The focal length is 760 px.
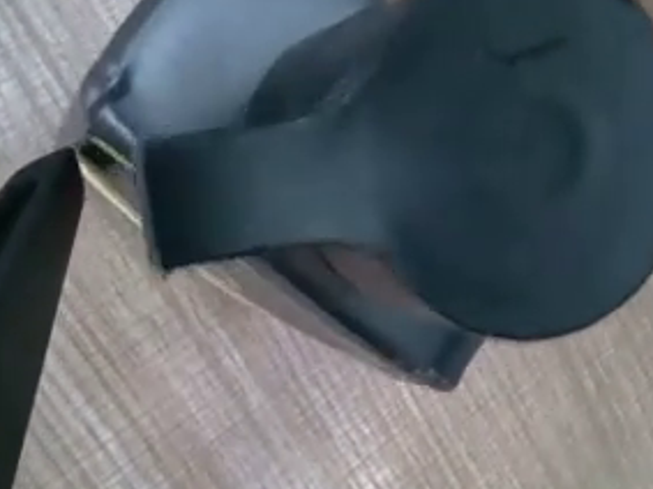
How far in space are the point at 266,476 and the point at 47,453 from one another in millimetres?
54

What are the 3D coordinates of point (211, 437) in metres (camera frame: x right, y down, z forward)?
(-0.029, 0.048, 0.190)

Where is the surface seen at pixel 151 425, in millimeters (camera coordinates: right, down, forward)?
(-42, 44, 184)

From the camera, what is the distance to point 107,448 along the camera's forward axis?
18.1 centimetres

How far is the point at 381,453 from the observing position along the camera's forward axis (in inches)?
8.18

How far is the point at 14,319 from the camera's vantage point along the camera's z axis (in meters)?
0.10

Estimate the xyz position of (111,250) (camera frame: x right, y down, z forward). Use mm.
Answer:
(-51, 1, 177)

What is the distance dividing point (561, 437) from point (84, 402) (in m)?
0.14

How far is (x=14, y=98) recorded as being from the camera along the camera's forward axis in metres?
0.17

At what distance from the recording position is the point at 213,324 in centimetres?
18.8

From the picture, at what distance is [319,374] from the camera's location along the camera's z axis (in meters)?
0.20

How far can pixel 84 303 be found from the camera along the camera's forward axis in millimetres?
176

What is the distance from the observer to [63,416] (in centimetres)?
17.7

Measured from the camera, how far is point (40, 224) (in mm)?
105
